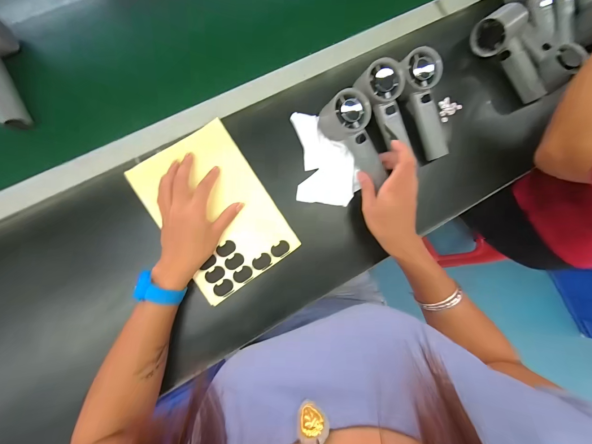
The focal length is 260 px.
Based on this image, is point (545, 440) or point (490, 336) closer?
point (545, 440)

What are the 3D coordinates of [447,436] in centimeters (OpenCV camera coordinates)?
(8.7, 12.3, 15.0)

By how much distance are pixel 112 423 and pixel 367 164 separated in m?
0.441

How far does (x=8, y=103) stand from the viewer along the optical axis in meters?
0.342

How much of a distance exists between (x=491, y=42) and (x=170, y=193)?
0.554 meters

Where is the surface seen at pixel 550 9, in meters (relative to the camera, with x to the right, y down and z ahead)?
(0.417, -0.348, 0.426)

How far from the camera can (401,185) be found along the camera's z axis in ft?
1.124

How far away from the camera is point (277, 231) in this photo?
0.386 meters

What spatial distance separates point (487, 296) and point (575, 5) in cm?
179.8

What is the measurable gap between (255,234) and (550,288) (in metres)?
1.696

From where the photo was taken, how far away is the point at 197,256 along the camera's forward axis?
339 mm

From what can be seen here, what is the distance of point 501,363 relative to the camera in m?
0.310

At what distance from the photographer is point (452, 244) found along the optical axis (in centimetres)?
97.1

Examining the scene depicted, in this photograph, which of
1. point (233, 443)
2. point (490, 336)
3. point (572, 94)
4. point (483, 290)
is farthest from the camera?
point (483, 290)

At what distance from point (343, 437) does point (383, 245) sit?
0.235 metres

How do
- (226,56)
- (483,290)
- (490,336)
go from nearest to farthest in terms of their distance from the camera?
(490,336), (226,56), (483,290)

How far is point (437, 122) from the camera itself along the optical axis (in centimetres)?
39.8

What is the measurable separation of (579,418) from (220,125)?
0.441 meters

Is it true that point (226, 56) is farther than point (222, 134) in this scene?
Yes

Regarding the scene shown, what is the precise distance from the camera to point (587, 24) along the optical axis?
443 mm

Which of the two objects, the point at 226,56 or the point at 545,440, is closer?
the point at 545,440

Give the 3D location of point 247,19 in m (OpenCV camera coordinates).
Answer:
(-0.131, -0.548, 0.705)

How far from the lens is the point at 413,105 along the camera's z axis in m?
0.403
